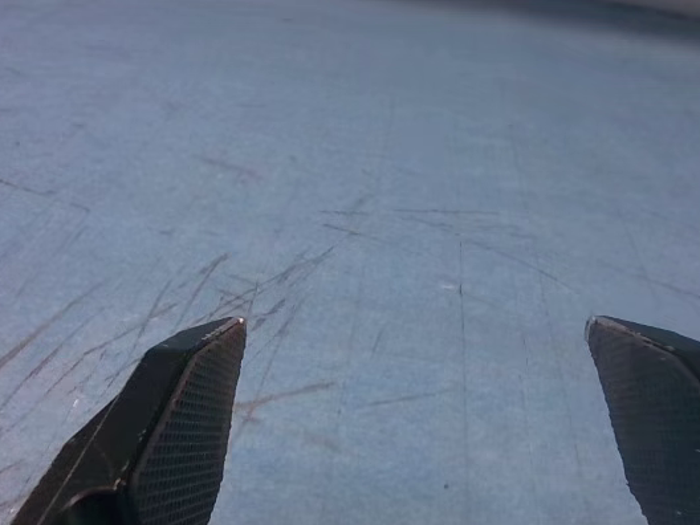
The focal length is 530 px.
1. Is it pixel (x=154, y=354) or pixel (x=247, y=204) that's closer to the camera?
Pixel (x=154, y=354) is nearer.
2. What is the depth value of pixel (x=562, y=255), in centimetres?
About 22.5 cm.
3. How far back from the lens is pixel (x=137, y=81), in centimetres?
It's 29.1 cm away.
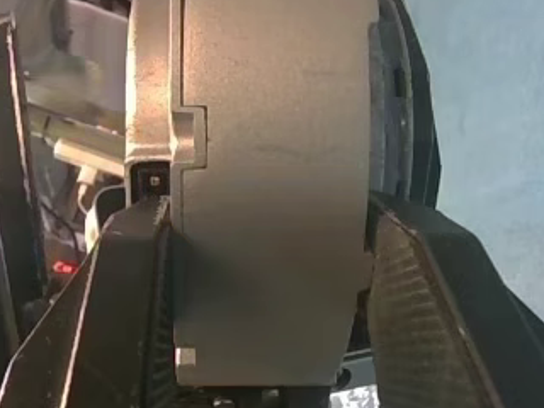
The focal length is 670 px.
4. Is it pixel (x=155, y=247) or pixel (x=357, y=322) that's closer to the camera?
Pixel (x=155, y=247) is nearer.
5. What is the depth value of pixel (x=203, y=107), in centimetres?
About 8.7 cm.
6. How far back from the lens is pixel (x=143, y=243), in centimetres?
It's 7.7 cm away.
